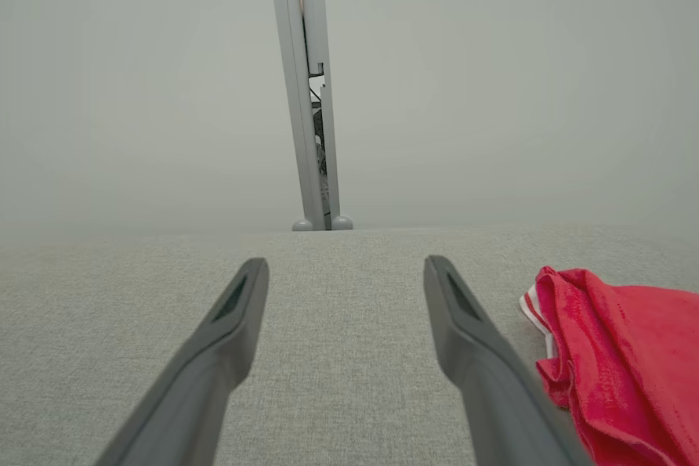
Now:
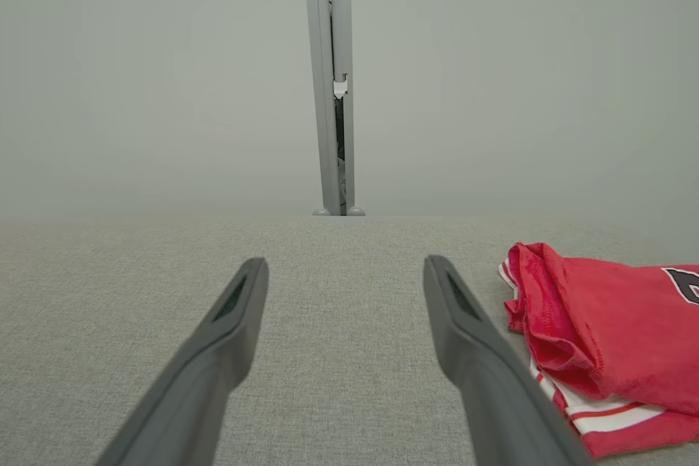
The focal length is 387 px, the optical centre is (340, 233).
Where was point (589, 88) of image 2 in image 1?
[602, 72]
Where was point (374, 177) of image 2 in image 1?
[360, 183]
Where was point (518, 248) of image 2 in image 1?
[549, 278]
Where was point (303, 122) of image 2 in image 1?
[276, 123]
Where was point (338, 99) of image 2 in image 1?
[315, 99]
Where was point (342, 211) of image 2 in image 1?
[327, 221]
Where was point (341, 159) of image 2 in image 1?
[322, 165]
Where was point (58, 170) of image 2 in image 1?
[5, 189]
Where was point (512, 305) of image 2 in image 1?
[548, 368]
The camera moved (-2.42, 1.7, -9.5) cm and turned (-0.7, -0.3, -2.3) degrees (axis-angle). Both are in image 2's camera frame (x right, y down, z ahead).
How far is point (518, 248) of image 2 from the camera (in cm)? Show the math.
Match in image 1: (549, 278)
Lens distortion: small
Without the rotation = (549, 278) rotated by (0.7, 0.3, 2.3) degrees = (549, 282)
Shift in y = 282 - 248 = 34 px
Pixels from centre = 282 - 233 = 49 px
Depth = (focal length * move down - pixels from centre * move ahead) / shift = (387 * 1.7 - 49 * (-9.5)) / 34 = (657.9 - (-465.5)) / 34 = 1123.4 / 34 = 33.0 cm
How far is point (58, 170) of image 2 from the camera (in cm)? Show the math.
Match in image 1: (5, 189)
Lens distortion: too large to triangulate
Depth ≈ 81.5 cm
